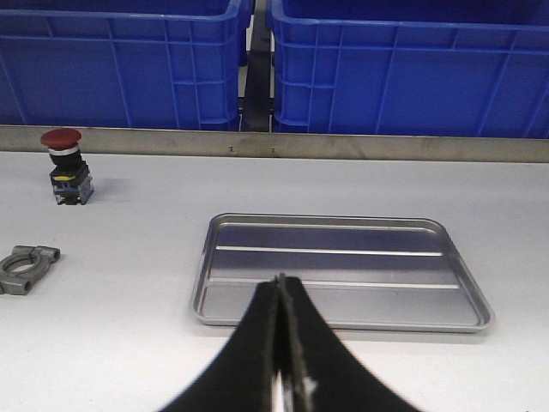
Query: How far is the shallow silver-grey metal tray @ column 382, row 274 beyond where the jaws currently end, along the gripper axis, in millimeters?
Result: 231mm.
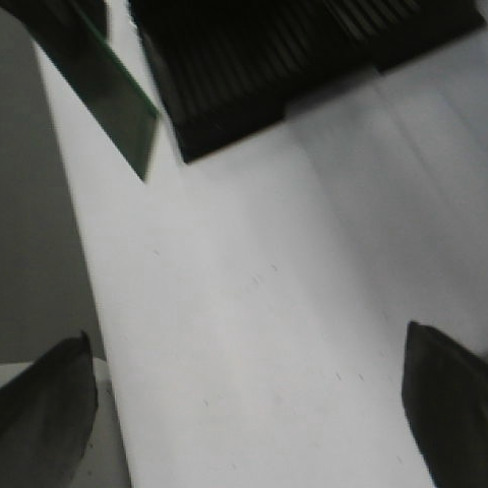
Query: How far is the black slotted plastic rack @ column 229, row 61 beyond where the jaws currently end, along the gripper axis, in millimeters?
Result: 343mm.
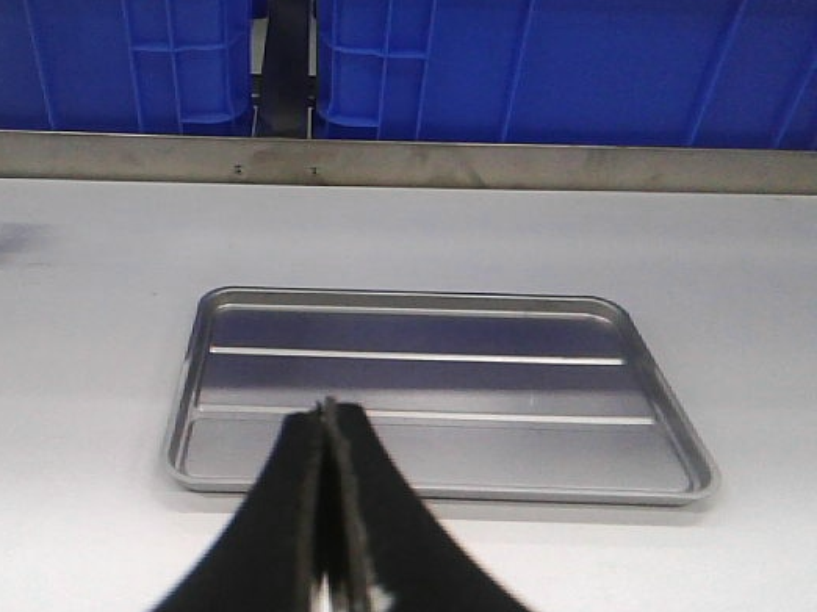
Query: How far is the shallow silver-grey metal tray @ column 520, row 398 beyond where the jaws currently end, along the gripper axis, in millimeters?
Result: 231mm.
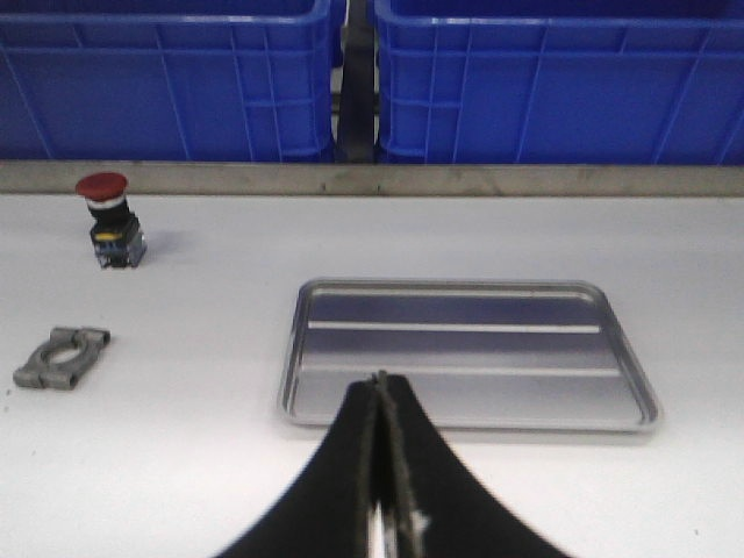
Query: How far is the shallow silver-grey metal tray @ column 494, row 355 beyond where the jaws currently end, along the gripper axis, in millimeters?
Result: 255mm.
